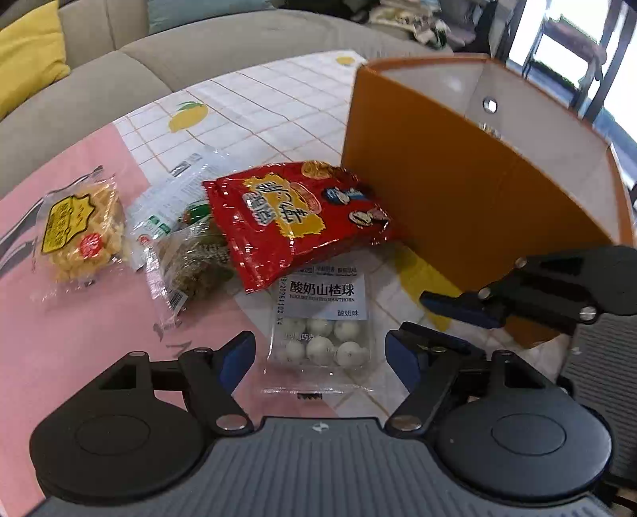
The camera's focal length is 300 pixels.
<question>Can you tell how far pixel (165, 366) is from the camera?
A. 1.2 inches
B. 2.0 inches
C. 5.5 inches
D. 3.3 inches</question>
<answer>D. 3.3 inches</answer>
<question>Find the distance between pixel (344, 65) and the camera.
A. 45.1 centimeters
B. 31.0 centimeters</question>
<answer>A. 45.1 centimeters</answer>
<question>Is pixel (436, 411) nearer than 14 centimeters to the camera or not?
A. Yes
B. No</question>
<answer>A. Yes</answer>
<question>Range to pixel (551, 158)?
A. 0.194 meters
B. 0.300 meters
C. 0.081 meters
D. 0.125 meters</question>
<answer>B. 0.300 meters</answer>
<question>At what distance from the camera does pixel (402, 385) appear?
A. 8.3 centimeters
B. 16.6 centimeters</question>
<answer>B. 16.6 centimeters</answer>
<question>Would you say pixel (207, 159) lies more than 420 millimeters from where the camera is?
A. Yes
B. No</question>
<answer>B. No</answer>
